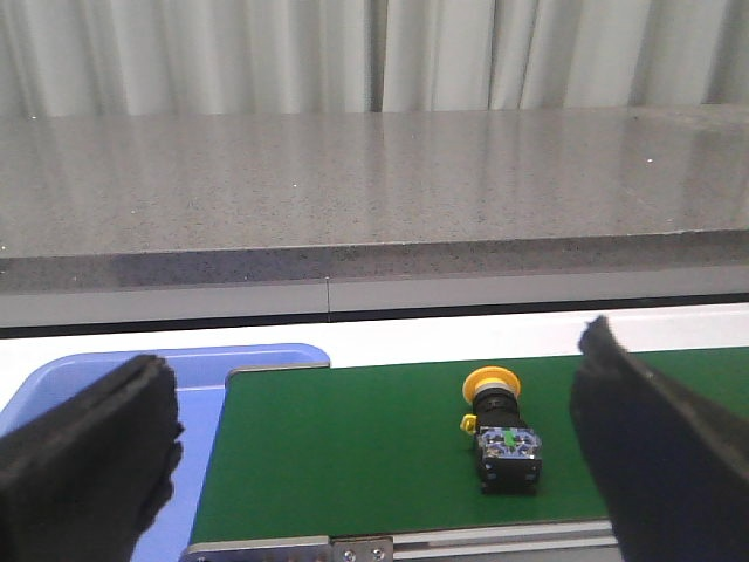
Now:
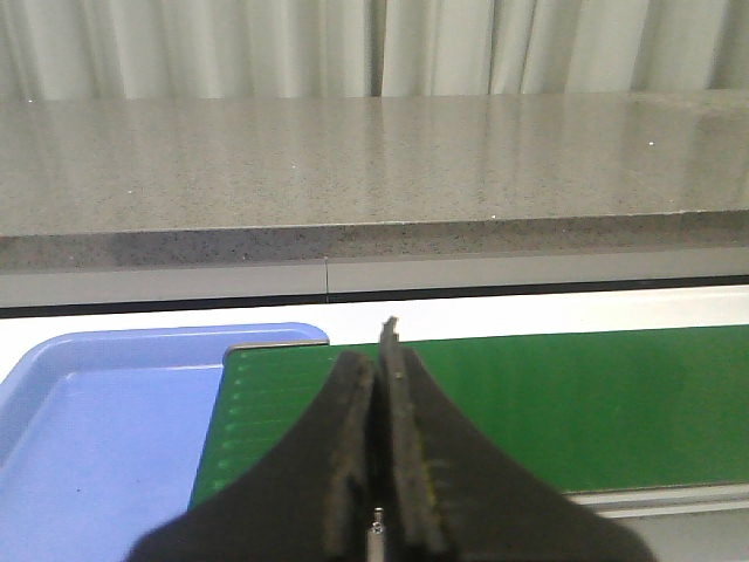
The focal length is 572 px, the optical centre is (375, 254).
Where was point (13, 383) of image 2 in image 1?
[16, 407]
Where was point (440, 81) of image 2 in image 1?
[440, 95]
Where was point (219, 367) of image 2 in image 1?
[220, 388]
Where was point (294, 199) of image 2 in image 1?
[295, 219]
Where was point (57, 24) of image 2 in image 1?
[61, 41]
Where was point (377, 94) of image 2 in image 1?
[378, 109]
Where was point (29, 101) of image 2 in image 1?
[33, 117]
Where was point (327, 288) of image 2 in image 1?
[328, 307]
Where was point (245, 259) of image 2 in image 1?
[246, 279]
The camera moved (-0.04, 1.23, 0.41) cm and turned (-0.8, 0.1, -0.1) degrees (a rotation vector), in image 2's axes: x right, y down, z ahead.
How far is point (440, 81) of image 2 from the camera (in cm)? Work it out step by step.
Same point in image 1: (440, 95)
Lens distortion: small
Corrected for the turn = (440, 95) rotated by (0.8, -0.1, 0.1) degrees = (440, 87)
Disparity in y = 87 − 81 = 6 px, too small to triangulate
Depth ≈ 118.9 cm
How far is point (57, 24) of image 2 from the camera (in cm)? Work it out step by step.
Same point in image 1: (61, 41)
Lens distortion: small
Corrected for the turn = (61, 41) rotated by (0.8, -0.1, 0.1) degrees = (58, 31)
Disparity in y = 31 − 24 = 7 px, too small to triangulate
Depth ≈ 107.0 cm
